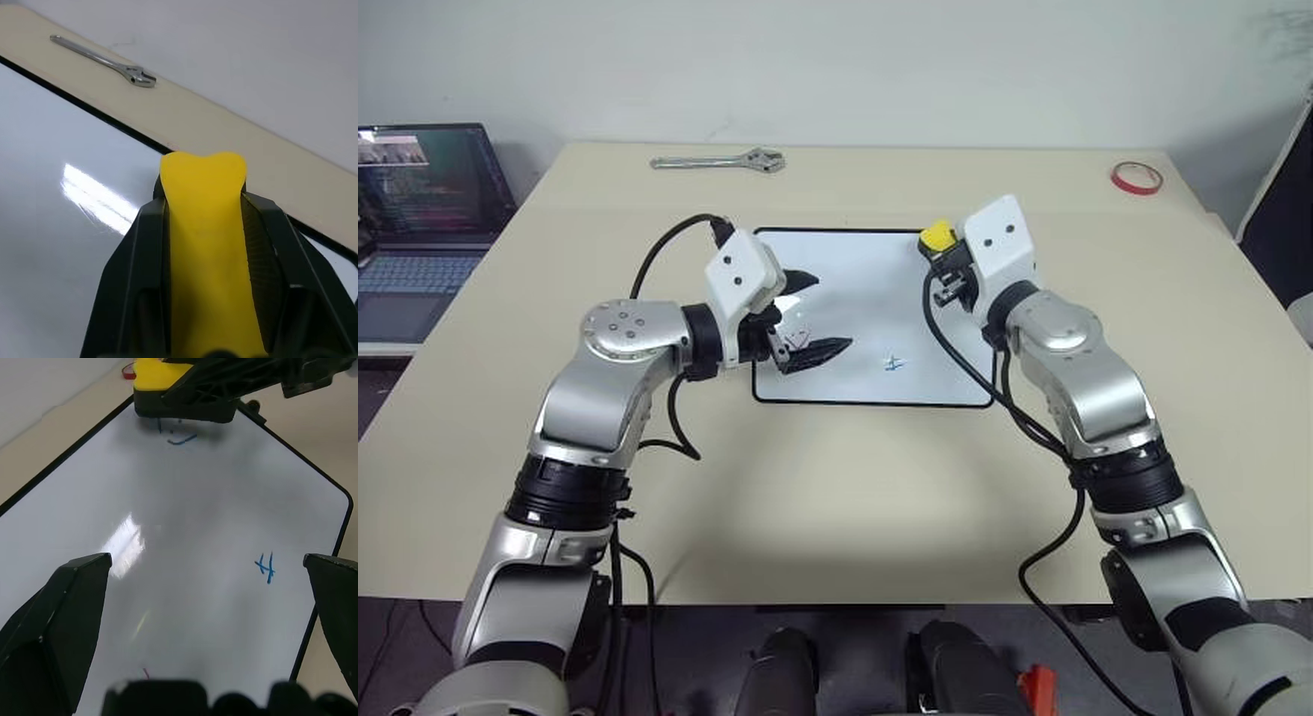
Checking: how far is the spot at [262, 603] from my camera right now?
19.0 centimetres
Depth check: which is nearer the camera, the spot at [179, 643] or the small green drawing seen at [181, 438]?
the spot at [179, 643]
What's the distance from my viewpoint to the spot at [155, 384]?
16.8 centimetres
Which is farther out, the spot at [242, 441] or the spot at [171, 627]?
the spot at [242, 441]
